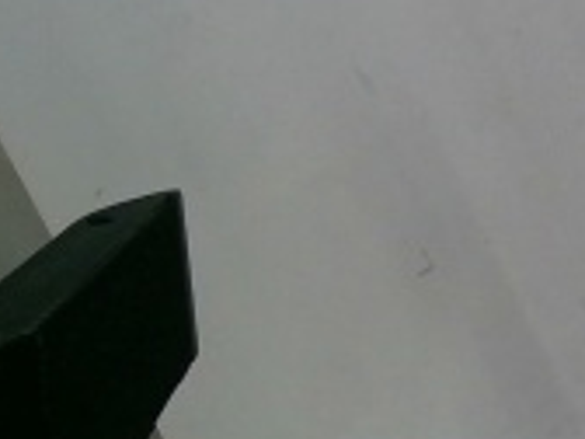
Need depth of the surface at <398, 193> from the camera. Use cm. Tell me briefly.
24.6 centimeters, roughly.

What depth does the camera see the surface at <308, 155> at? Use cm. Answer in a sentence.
It's roughly 25.1 centimeters from the lens.

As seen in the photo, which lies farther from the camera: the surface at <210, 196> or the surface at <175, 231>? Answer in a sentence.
I'd go with the surface at <210, 196>.

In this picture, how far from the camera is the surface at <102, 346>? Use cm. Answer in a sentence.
The surface at <102, 346> sits about 8.2 centimeters away.

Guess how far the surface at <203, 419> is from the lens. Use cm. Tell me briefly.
Looks like 25.5 centimeters.

